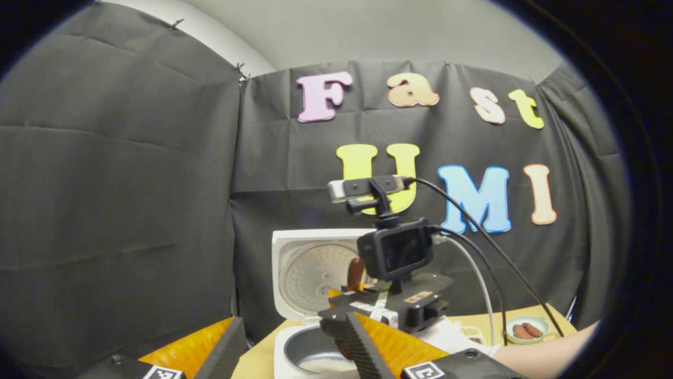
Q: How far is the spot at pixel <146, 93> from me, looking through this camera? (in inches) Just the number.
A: 22.1
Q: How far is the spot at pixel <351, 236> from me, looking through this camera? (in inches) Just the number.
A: 19.3
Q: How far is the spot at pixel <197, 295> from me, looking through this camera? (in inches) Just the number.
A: 27.3
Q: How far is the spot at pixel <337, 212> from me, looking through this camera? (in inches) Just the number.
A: 38.3
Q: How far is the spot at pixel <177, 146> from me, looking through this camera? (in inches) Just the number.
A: 28.7
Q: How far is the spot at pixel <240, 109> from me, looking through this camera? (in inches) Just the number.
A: 45.3
